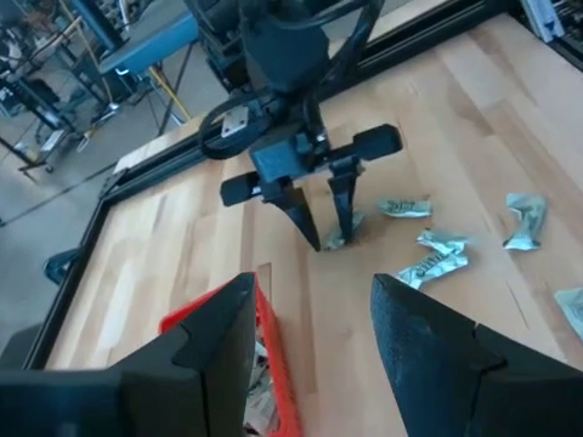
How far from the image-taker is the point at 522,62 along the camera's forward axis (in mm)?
450

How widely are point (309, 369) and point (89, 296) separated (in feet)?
1.316

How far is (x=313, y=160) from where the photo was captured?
360mm

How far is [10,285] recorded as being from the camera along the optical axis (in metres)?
2.687

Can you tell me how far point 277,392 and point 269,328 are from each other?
0.057 meters

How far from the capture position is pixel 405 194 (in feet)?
1.344

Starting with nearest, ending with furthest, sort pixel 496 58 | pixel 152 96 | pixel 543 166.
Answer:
pixel 543 166, pixel 496 58, pixel 152 96

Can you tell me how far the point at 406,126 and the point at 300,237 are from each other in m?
0.186

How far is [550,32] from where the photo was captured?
451 millimetres

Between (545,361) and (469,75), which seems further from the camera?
(469,75)

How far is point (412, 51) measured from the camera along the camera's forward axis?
1.837 ft

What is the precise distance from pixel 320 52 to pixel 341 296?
0.693 ft

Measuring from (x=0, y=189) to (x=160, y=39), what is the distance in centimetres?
444.9

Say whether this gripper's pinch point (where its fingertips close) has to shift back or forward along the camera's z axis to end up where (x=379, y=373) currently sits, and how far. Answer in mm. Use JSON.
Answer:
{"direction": "forward", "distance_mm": 197}

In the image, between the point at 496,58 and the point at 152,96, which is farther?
the point at 152,96

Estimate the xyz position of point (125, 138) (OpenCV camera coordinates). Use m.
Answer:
(-1.470, -0.705, 3.441)

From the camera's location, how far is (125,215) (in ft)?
2.260

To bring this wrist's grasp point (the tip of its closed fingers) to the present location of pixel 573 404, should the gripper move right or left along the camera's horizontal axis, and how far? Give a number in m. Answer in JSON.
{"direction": "right", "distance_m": 0.024}

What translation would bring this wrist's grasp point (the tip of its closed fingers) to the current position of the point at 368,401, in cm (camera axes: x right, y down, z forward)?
(5.2, 11.8, 18.7)

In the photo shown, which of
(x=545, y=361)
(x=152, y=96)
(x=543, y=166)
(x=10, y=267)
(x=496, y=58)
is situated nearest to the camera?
(x=545, y=361)

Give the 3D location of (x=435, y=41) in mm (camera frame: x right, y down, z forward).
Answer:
(199, -245, 551)

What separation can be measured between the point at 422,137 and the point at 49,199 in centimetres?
374.1

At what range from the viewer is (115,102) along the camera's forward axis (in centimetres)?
406.4

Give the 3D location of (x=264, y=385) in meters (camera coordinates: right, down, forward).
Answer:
(-0.023, 0.140, 0.326)

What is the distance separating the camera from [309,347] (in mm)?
350

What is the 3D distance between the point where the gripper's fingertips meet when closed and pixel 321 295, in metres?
0.277

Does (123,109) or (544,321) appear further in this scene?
(123,109)
